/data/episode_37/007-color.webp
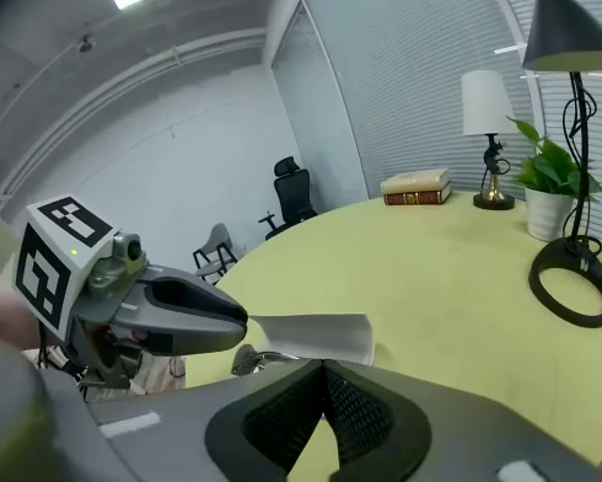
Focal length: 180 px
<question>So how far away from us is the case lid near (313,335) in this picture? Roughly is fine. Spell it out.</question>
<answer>eight inches</answer>
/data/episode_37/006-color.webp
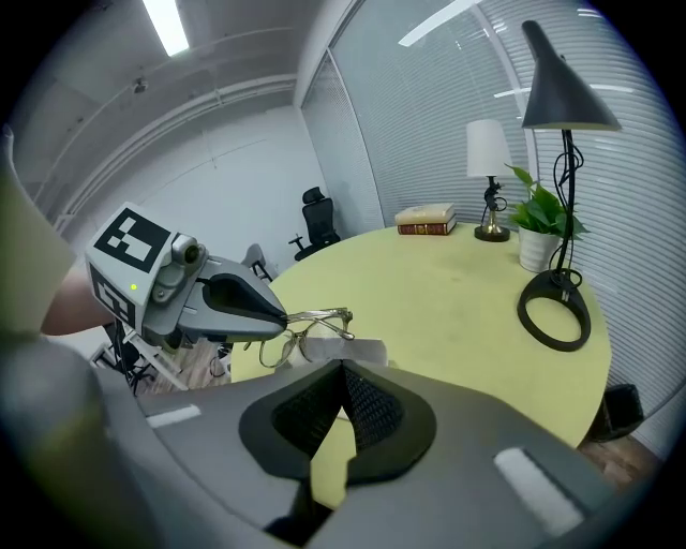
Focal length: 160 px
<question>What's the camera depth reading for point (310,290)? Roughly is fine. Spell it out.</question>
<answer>nineteen inches</answer>
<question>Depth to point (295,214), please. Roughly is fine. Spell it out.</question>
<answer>eighty-nine inches</answer>
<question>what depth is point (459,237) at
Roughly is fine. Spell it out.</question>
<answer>twenty inches</answer>
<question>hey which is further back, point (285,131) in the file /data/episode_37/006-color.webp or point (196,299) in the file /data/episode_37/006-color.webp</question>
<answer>point (285,131) in the file /data/episode_37/006-color.webp</answer>
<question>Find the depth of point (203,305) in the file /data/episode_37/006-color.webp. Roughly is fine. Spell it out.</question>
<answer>five inches</answer>
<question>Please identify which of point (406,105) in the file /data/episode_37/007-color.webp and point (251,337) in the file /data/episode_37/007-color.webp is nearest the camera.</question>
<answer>point (251,337) in the file /data/episode_37/007-color.webp</answer>
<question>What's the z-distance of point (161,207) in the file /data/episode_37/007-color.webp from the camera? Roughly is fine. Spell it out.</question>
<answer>eighty-three inches</answer>
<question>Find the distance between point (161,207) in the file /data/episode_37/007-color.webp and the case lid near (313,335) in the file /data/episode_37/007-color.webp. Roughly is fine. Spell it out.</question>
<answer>one hundred five inches</answer>
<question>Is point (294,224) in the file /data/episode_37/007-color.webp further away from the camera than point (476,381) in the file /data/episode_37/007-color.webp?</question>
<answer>yep</answer>
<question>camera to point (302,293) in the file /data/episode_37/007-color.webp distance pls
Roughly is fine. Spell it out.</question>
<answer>thirteen inches</answer>
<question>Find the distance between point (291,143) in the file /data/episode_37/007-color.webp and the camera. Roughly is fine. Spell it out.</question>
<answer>ninety-one inches</answer>
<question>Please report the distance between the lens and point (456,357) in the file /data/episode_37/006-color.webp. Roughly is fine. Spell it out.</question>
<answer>seven inches</answer>
